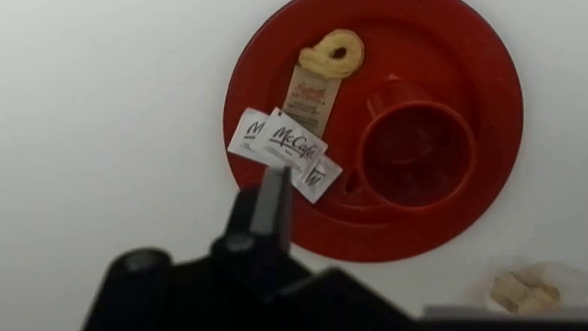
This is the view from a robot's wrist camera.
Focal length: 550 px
Between the surface at (x=107, y=176) and the red mug at (x=418, y=158), how far is it? [centimeters] They're about 28.5 centimeters apart.
Could you work out the distance between the surface at (x=56, y=33) and the round red plate at (x=492, y=83)? [centimeters] Close to 37.2 centimeters.
Say the depth of the red mug at (x=418, y=158). [centimeters] 48.5 centimeters from the camera.
